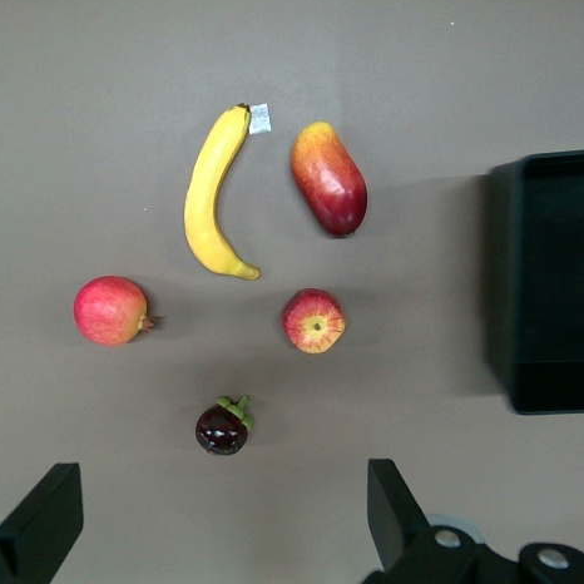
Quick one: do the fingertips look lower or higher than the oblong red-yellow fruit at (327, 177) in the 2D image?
In the 2D image, the fingertips appear lower than the oblong red-yellow fruit at (327, 177).
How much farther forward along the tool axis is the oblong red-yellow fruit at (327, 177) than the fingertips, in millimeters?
341mm from the fingertips.
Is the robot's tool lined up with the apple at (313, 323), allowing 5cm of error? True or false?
false
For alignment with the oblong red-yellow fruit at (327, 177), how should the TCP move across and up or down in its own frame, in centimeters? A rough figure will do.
Move 8cm to the right and 15cm up.
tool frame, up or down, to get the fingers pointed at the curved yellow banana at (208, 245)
Move the gripper up.
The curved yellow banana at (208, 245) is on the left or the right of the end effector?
Pretty sure it's left.
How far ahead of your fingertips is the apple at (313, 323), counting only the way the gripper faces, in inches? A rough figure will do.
Around 14in forward.
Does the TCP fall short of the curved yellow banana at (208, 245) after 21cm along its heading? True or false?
true
